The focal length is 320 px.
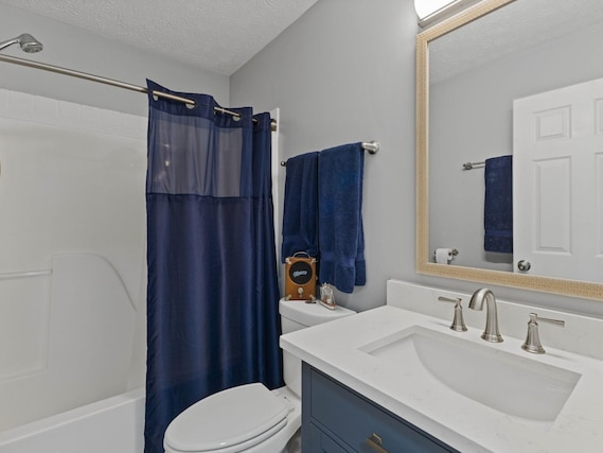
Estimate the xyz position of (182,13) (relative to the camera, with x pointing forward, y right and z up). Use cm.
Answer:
(176, -63, 114)

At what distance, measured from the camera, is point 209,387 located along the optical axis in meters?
1.68

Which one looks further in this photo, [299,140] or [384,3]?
[299,140]

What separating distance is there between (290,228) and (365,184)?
50 centimetres

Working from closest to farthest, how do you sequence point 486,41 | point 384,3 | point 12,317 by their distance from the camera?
point 486,41 < point 384,3 < point 12,317

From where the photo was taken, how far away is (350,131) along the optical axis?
58.8 inches

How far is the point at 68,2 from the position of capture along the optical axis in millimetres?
1688

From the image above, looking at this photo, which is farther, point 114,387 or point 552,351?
point 114,387

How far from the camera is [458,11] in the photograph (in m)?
1.11

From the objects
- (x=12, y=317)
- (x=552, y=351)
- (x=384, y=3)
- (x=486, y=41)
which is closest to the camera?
(x=552, y=351)

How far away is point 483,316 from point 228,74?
237cm

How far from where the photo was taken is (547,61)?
896 mm

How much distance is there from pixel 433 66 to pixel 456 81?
0.11 metres

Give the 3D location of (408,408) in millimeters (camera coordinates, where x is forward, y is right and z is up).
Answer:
(608, 206, -349)

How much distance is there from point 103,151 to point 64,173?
0.24 meters

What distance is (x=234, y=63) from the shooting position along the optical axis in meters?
2.30

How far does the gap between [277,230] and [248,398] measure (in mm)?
927

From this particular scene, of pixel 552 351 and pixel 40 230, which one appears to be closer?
pixel 552 351

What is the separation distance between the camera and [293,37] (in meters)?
1.85

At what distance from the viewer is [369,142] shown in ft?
4.55

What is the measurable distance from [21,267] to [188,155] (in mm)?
1051

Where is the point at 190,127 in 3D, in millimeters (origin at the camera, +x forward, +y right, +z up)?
(1630, -552, 492)

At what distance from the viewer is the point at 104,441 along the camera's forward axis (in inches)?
57.0
